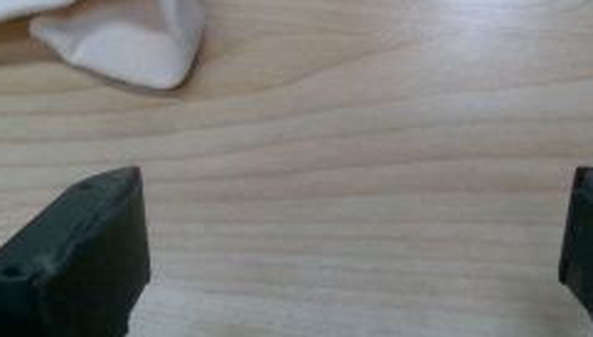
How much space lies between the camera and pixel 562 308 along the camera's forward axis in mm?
108

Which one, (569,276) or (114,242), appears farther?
(569,276)

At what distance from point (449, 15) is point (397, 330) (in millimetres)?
101

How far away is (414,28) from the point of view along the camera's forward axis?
0.536 feet

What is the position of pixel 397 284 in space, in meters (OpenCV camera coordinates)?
(0.022, 0.025, 0.117)

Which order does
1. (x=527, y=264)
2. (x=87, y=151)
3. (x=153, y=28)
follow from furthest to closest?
1. (x=153, y=28)
2. (x=87, y=151)
3. (x=527, y=264)

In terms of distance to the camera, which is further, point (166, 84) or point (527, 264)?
point (166, 84)

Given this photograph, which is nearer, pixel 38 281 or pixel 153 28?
pixel 38 281

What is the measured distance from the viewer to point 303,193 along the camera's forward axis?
134 mm

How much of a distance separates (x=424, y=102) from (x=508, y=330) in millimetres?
65

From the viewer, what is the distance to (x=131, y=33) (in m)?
0.184

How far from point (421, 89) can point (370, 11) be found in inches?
1.52

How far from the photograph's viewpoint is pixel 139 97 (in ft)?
0.541

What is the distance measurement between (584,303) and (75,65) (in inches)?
6.37

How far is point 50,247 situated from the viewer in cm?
6.9

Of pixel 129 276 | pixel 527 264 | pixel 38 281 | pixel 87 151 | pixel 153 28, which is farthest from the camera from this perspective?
pixel 153 28

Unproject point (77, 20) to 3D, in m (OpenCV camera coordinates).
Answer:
(-0.077, -0.052, 0.189)

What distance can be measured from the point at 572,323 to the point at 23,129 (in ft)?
0.514

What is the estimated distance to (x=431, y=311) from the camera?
0.112 metres

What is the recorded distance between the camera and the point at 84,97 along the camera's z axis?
16.9 centimetres

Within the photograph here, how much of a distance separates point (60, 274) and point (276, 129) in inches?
3.47

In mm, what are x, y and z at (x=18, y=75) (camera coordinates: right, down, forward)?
(-93, -31, 181)

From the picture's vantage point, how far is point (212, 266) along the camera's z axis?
0.415ft
